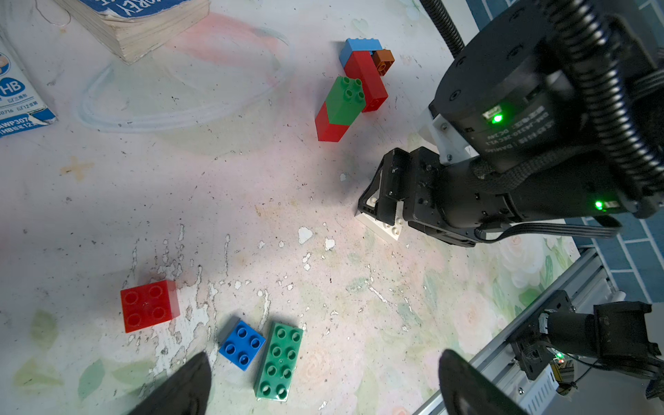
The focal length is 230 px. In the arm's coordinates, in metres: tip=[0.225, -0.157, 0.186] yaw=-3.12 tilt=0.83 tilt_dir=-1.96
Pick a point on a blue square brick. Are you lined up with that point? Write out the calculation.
Blue square brick: at (243, 343)
Where the gripper would land, going straight down: (260, 315)
Offset right in the picture ~ -0.017 m
Offset up in the picture ~ -0.022 m
Picture right, in the arm's axes = (cos(yaw), sin(yaw)) = (cos(-3.12), sin(-3.12)) = (-1.000, -0.022)
Picture up, in the arm's axes = (-sin(yaw), cos(yaw)) = (0.022, -1.000)
Move = offset right * picture right + offset up * picture up = -0.017 * (-1.000, -0.022) + (-0.022) * (0.022, -1.000) = (0.017, 0.022) m
New position = tip + move = (0.225, -0.157) + (0.017, 0.022) = (0.242, -0.135) m
Distance to move = sqrt(0.017**2 + 0.022**2) = 0.028 m
Lined up (within 0.02 m)? 0.028 >= 0.02, so no
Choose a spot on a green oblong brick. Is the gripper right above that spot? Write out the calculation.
Green oblong brick: at (344, 101)
Where the gripper would land, going straight down: (260, 315)
Offset right in the picture ~ 0.069 m
Offset up in the picture ~ 0.219 m
Picture right, in the arm's axes = (cos(yaw), sin(yaw)) = (cos(-3.12), sin(-3.12)) = (-1.000, -0.022)
Picture up, in the arm's axes = (-sin(yaw), cos(yaw)) = (0.022, -1.000)
Move = offset right * picture right + offset up * picture up = 0.069 * (-1.000, -0.022) + 0.219 * (0.022, -1.000) = (-0.064, -0.221) m
New position = tip + move = (0.225, -0.157) + (-0.064, -0.221) = (0.161, -0.378) m
Distance to move = sqrt((-0.064)**2 + (-0.221)**2) = 0.230 m
Lined up (within 0.02 m)? 0.230 >= 0.02, so no
